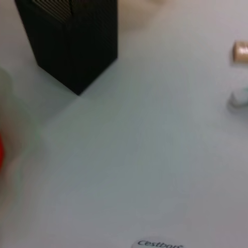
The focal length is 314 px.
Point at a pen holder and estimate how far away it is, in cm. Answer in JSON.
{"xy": [74, 42], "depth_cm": 28.6}
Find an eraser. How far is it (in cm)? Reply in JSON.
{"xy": [241, 51], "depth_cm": 34.9}
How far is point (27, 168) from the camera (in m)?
0.327
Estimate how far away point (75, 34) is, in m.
0.281
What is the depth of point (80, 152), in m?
0.329
